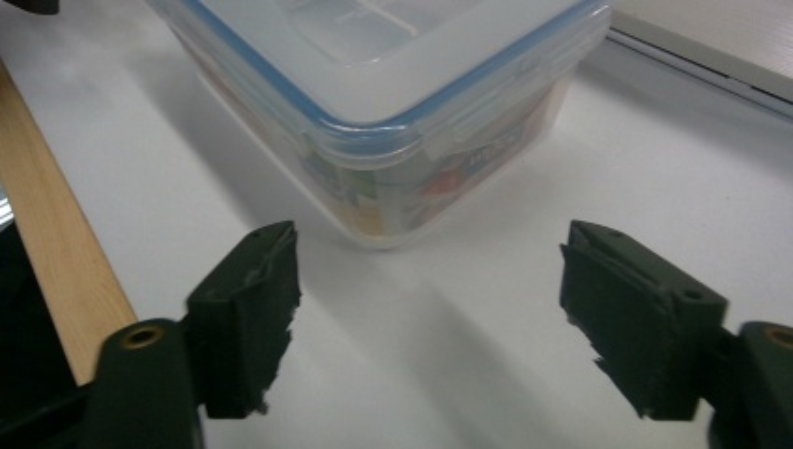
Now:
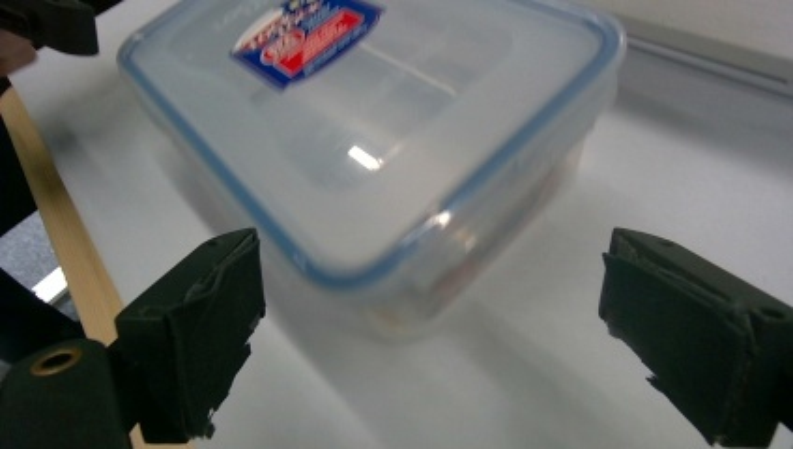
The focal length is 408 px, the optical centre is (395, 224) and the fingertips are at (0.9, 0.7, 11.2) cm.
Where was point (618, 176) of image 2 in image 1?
[589, 135]
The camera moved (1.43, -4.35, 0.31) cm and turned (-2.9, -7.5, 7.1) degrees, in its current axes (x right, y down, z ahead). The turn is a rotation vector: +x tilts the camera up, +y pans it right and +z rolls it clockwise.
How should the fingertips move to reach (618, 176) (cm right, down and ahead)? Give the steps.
Match in image 1: (589, 135)
Lens distortion: small
Corrected for the turn = (589, 135) rotated by (2.9, 7.5, -7.1) degrees = (647, 77)
Disparity in y = 77 - 176 = -99 px
Pixels from centre = 77 - 224 = -147 px
Depth = (focal length * move down - pixels from centre * move ahead) / disparity = (408 * (-4.35) - (-147) * 0.31) / (-99) = (-1774.8 - (-45.57)) / (-99) = -1729.23 / (-99) = 17.5 cm
Right of the camera = (x - centre x) * depth / focal length = (618 - 395) * 17.5 / 408 = 9.6 cm
Down from the camera = (y - centre y) * depth / focal length = (176 - 224) * 17.5 / 408 = -2.1 cm
From the fingertips = (right, down, depth) - fingertips = (9.6, -2.1, 17.5) - (0.9, 0.7, 11.2) = (8.7, -2.8, 6.3) cm
Would closing now pinch that exact spot? no
